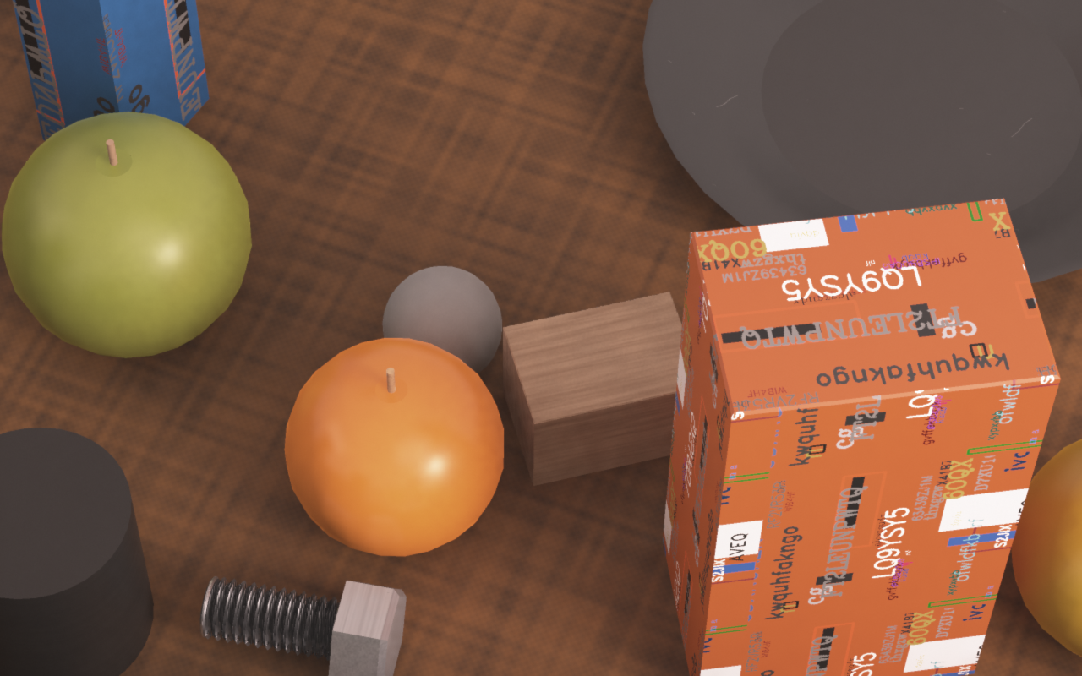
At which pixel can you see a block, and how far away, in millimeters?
(593,386), 860 millimeters

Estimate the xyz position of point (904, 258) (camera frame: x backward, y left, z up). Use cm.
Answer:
(-73.2, -9.9, 2.2)

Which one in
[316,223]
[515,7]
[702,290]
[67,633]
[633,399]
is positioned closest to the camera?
[702,290]

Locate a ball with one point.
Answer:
[446,314]

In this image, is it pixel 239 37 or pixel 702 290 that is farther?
pixel 239 37

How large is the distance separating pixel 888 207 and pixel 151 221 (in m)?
0.263

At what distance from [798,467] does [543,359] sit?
15.7 cm

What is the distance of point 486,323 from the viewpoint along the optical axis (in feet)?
2.893

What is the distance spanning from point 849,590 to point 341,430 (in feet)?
0.531

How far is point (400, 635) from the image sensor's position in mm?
840

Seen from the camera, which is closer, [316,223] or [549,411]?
[549,411]

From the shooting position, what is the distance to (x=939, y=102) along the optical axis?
0.975 m

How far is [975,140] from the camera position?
0.965m

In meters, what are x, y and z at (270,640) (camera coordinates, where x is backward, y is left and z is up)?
(-0.830, 0.084, -0.093)

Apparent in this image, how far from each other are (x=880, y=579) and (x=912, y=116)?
242mm

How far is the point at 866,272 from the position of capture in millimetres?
729

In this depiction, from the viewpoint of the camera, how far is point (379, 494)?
32.30 inches

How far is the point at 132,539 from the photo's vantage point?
0.807 metres

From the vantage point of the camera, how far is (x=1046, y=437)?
895 millimetres
